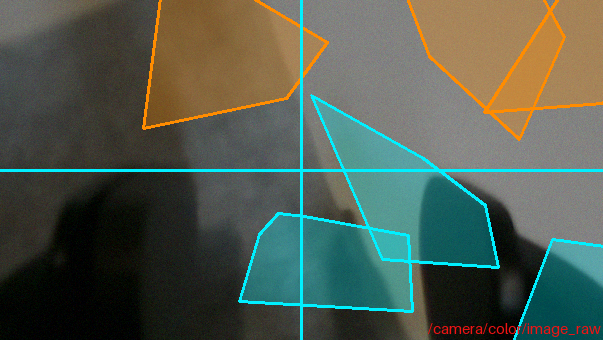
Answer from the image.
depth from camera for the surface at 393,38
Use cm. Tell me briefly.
I'd estimate 18.1 cm.
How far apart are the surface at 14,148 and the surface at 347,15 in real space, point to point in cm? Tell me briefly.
I'd say 9.8 cm.
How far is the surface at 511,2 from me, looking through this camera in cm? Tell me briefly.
Close to 18.3 cm.
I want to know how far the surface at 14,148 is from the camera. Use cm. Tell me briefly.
17.1 cm.
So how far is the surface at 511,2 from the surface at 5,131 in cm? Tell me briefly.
About 14.4 cm apart.
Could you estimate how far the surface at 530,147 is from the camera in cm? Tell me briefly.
17.7 cm, roughly.
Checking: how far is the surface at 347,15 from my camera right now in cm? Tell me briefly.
The depth is 18.1 cm.
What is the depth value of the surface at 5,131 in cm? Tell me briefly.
17.2 cm.
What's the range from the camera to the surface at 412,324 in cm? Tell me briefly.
The surface at 412,324 sits about 16.7 cm away.
